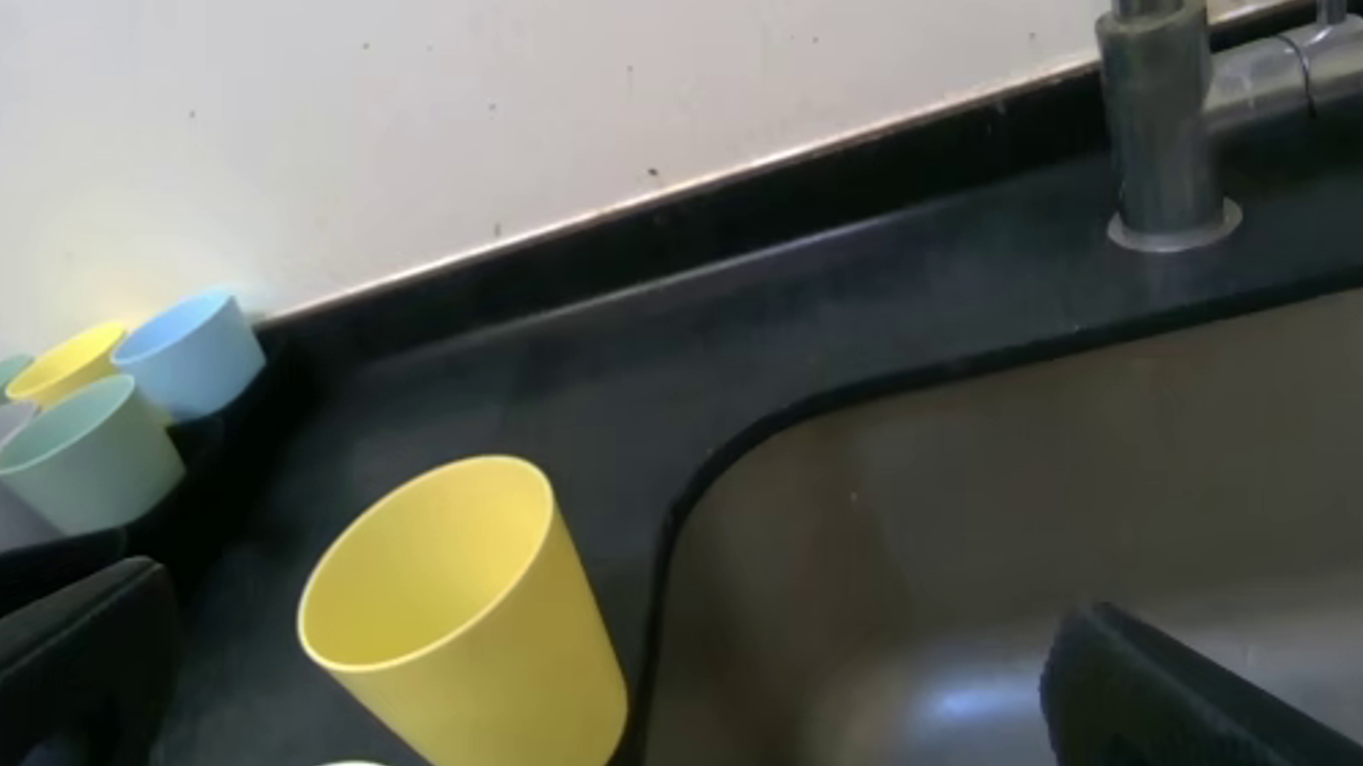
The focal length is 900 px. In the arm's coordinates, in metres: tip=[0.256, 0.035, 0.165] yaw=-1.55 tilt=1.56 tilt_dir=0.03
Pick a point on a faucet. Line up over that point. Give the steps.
Faucet: at (1183, 97)
Spot straight below the gripper: below the picture
Gap right in the picture: about 0.185 m
Gap up in the picture: about 0.265 m
Picture right, in the arm's axes = (cos(yaw), sin(yaw)) = (cos(-1.55), sin(-1.55)) = (0.021, -1.000)
Picture up, in the arm's axes = (-sin(yaw), cos(yaw)) = (1.000, 0.021)
Move = gap right * picture right + gap up * picture up = 0.185 * (0.021, -1.000) + 0.265 * (1.000, 0.021) = (0.269, -0.179) m
New position = tip + move = (0.256, 0.035) + (0.269, -0.179) = (0.525, -0.144) m
Length of the move = sqrt(0.269^2 + (-0.179)^2) = 0.323 m
Lined up to begin with (within 0.02 m)? 0.323 >= 0.02, so no
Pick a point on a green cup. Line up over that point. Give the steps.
Green cup: at (88, 466)
Spot straight below the gripper: below the picture
Gap right in the picture: about -0.309 m
Gap up in the picture: about 0.261 m
Picture right, in the arm's axes = (cos(yaw), sin(yaw)) = (cos(-1.55), sin(-1.55)) = (0.021, -1.000)
Picture up, in the arm's axes = (-sin(yaw), cos(yaw)) = (1.000, 0.021)
Move = gap right * picture right + gap up * picture up = -0.309 * (0.021, -1.000) + 0.261 * (1.000, 0.021) = (0.255, 0.314) m
New position = tip + move = (0.256, 0.035) + (0.255, 0.314) = (0.511, 0.349) m
Length of the move = sqrt(0.255^2 + 0.314^2) = 0.405 m
Lined up to begin with (within 0.02 m)? 0.405 >= 0.02, so no
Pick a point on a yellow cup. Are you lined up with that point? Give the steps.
Yellow cup: at (436, 543)
Spot straight below the gripper: below the picture
Gap right in the picture: about -0.099 m
Gap up in the picture: about 0.136 m
Picture right, in the arm's axes = (cos(yaw), sin(yaw)) = (cos(-1.55), sin(-1.55)) = (0.021, -1.000)
Picture up, in the arm's axes = (-sin(yaw), cos(yaw)) = (1.000, 0.021)
Move = gap right * picture right + gap up * picture up = -0.099 * (0.021, -1.000) + 0.136 * (1.000, 0.021) = (0.134, 0.102) m
New position = tip + move = (0.256, 0.035) + (0.134, 0.102) = (0.390, 0.137) m
Length of the move = sqrt(0.134^2 + 0.102^2) = 0.168 m
Lined up (within 0.02 m)? 0.168 >= 0.02, so no
